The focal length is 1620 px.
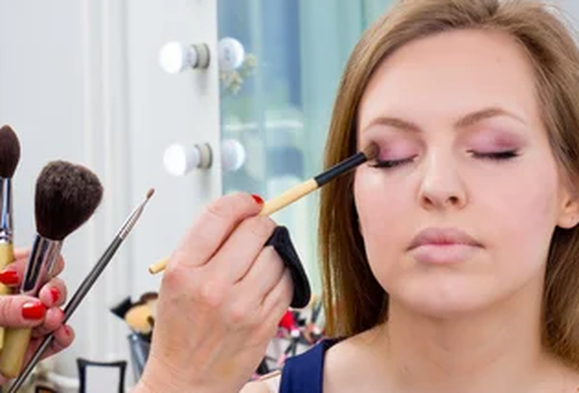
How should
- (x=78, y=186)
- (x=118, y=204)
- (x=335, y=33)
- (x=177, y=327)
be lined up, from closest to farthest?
(x=177, y=327), (x=78, y=186), (x=335, y=33), (x=118, y=204)

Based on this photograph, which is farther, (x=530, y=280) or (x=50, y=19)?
(x=50, y=19)

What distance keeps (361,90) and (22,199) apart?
1826 mm

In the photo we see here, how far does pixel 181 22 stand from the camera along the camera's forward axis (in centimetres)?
265

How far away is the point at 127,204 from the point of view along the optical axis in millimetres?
2835

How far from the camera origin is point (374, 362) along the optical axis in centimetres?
129

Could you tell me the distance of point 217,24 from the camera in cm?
257

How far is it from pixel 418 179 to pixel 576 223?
0.52 ft

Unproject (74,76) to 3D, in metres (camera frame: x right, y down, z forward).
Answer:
(-0.39, -0.22, 2.90)

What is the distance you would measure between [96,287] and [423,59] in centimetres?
174

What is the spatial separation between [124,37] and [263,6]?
38 cm

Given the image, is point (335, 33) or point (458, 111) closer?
point (458, 111)

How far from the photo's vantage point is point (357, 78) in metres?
1.27

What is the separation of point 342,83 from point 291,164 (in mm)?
1189

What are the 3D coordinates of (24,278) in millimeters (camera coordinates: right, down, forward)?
(-207, 64, 1259)

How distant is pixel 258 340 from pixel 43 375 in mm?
2082

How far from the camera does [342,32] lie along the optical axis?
235 cm

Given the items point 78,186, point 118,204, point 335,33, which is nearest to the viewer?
point 78,186

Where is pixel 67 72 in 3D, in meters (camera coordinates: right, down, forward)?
(-0.40, -0.23, 2.92)

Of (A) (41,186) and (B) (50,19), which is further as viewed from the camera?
(B) (50,19)

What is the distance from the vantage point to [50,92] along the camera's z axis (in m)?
2.96

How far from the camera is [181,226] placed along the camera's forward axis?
2.70 m

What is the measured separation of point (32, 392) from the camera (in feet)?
9.91
